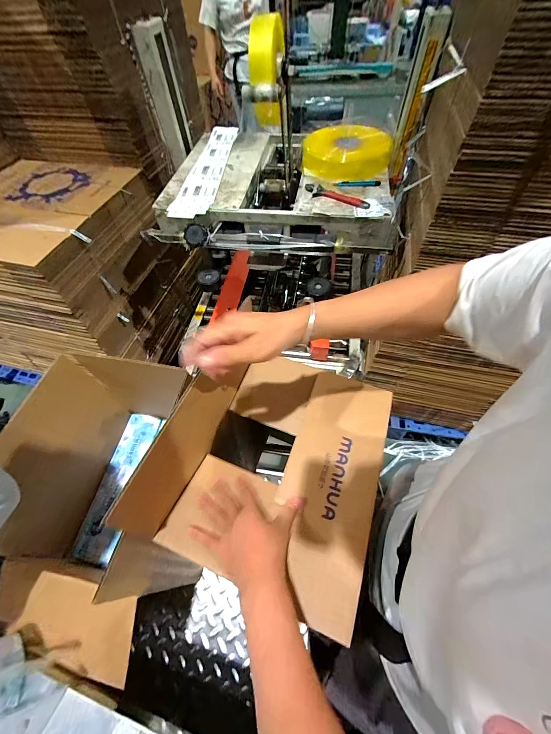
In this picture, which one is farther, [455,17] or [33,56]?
[33,56]

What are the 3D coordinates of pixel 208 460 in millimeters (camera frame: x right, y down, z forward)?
(-107, 150, 449)

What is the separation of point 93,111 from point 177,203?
0.543 metres

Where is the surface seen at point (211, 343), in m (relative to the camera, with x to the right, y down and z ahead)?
(-0.067, -0.025, 0.296)

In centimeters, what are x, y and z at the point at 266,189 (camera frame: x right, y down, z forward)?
(-2.6, -53.5, 84.7)

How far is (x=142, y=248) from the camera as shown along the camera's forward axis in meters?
1.139

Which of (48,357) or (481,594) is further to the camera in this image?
(48,357)

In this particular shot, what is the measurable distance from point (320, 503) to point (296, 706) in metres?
0.200

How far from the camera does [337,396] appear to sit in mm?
483

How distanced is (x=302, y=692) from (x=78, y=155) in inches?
61.43

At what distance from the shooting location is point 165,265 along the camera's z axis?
1.301 meters

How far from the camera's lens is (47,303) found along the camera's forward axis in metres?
0.892

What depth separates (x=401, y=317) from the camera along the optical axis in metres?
0.310

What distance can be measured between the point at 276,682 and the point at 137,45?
126.5cm

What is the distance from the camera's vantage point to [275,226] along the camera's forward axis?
0.799 m

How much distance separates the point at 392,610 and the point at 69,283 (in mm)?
1088

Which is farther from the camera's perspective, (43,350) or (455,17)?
(43,350)

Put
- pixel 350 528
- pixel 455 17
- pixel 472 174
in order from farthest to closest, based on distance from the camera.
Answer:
1. pixel 455 17
2. pixel 472 174
3. pixel 350 528

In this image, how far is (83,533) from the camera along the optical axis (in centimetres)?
62.5

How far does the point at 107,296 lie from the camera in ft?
3.347

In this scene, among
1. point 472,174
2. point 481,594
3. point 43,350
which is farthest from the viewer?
point 43,350

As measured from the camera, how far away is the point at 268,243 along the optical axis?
2.554 feet

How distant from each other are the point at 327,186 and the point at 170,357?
115.5 cm
